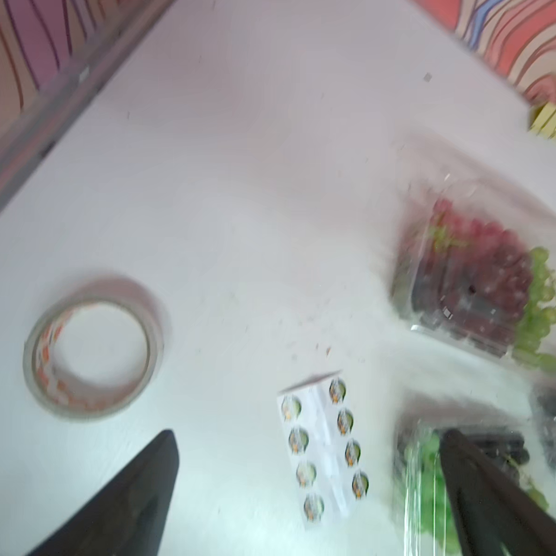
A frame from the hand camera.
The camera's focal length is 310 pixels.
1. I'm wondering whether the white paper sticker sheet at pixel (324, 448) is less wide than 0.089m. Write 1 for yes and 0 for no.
1
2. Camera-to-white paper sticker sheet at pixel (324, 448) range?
0.30m
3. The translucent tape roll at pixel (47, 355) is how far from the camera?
0.25m
